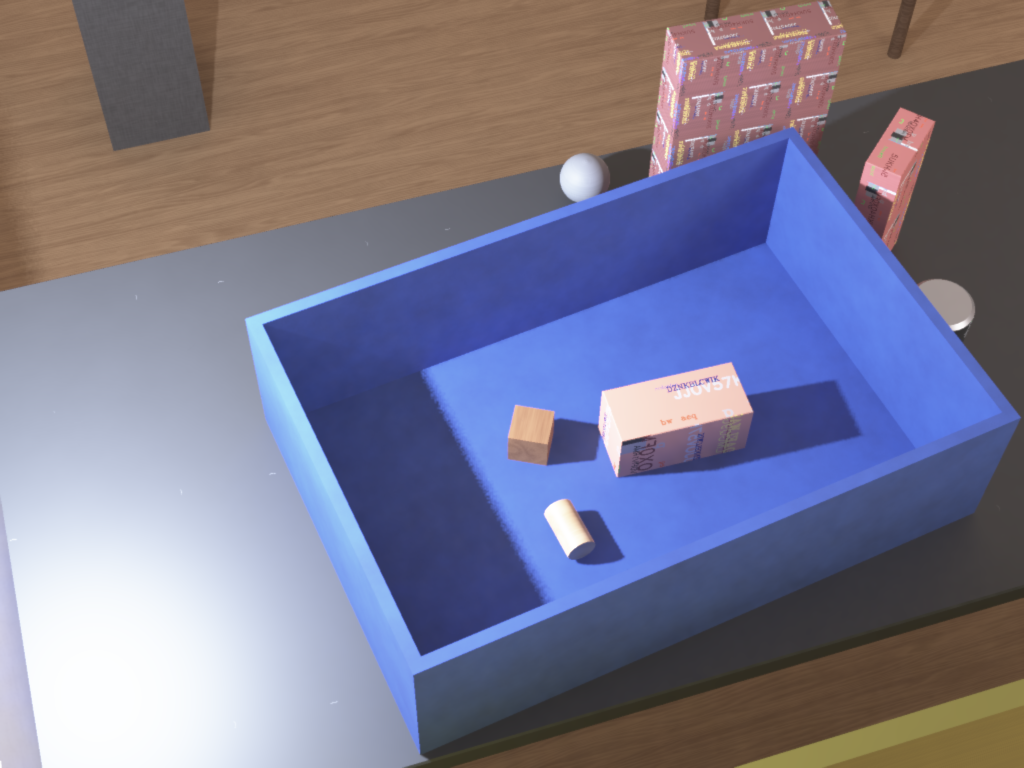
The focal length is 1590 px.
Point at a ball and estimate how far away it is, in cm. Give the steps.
Location: (584, 177)
Edge pixels: (561, 183), (607, 167)
Span in pixels = √((607 - 561)² + (183 - 167)²) = 49 px
Actual span ≈ 5.4 cm
Depth = focal length × actual span / span in pixels = 1590 × 5.4 / 49 = 175.2 cm
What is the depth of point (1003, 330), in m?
1.719
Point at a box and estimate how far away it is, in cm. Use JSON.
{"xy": [893, 174], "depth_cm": 159.0}
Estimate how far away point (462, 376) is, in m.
1.671
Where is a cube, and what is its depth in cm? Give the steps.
Location: (530, 435)
Edge pixels: (526, 462), (535, 408)
Span in pixels = √((535 - 526)² + (462 - 408)²) = 55 px
Actual span ≈ 5.6 cm
Depth = focal length × actual span / span in pixels = 1590 × 5.6 / 55 = 161.9 cm
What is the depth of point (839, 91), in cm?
318.7
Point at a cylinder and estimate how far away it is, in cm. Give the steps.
Location: (569, 529)
Edge pixels: (555, 502), (584, 555)
Span in pixels = √((584 - 555)² + (555 - 502)²) = 60 px
Actual span ≈ 5.9 cm
Depth = focal length × actual span / span in pixels = 1590 × 5.9 / 60 = 156.3 cm
